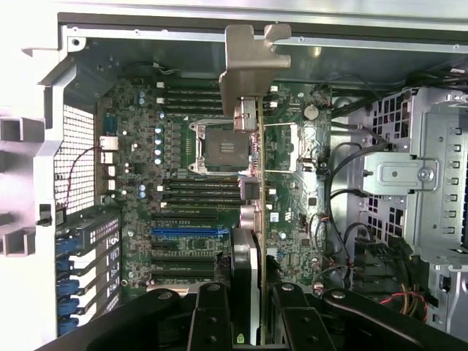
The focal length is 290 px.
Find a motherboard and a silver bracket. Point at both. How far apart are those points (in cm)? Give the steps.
Motherboard: at (178, 164), depth ≈ 38.9 cm
Silver bracket: at (392, 173), depth ≈ 31.9 cm
Difference in the image plane ≈ 25.2 cm
Depth difference = 38.9 − 31.9 = 7.0 cm
Total distance = √(difference in the image plane² + depth difference²) = √(25.2² + 7.0²) = 26.2 cm
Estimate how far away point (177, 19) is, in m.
0.235
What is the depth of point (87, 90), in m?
0.295
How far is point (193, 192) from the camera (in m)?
0.391
